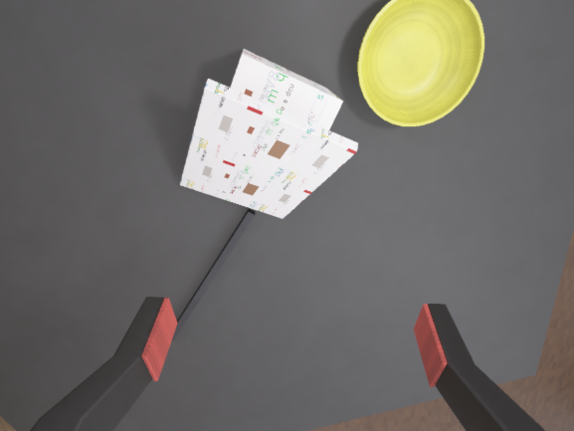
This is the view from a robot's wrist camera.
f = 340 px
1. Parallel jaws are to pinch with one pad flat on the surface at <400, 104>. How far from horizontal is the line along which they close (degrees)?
~54°
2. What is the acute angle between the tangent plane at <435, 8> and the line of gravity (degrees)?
~49°
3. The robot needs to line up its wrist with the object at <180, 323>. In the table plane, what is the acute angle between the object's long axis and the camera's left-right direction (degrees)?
~58°
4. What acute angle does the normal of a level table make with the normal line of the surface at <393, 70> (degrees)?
~0°
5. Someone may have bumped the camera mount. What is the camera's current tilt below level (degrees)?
~60°
